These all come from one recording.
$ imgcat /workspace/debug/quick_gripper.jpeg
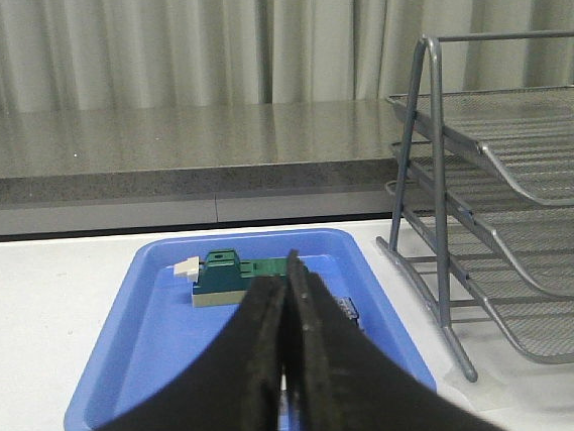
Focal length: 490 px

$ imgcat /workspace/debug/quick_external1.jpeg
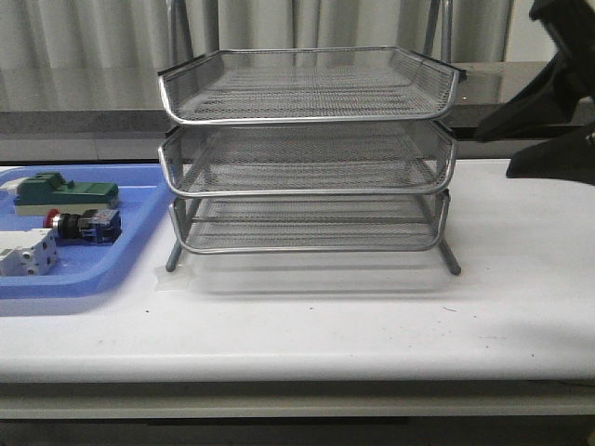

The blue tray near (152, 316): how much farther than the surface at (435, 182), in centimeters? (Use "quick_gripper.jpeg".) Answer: Approximately 7.2 centimeters
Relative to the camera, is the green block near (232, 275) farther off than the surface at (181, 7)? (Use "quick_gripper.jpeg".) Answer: No
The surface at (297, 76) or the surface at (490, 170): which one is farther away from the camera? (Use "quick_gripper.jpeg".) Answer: The surface at (297, 76)
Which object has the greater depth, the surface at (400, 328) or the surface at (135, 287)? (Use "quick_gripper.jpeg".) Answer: The surface at (135, 287)
